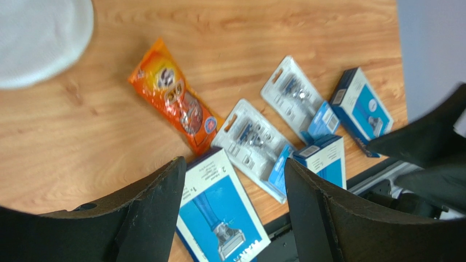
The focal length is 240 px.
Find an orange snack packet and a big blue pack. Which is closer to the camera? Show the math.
Orange snack packet: at (157, 80), depth ≈ 29.7 cm
Big blue pack: at (358, 106), depth ≈ 50.9 cm
Compare the depths: 29.7 < 50.9
Closer: orange snack packet
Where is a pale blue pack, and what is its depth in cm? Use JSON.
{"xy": [321, 157], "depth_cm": 42.3}
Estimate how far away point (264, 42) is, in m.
0.426
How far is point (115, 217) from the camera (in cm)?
6.2
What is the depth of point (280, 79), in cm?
44.2
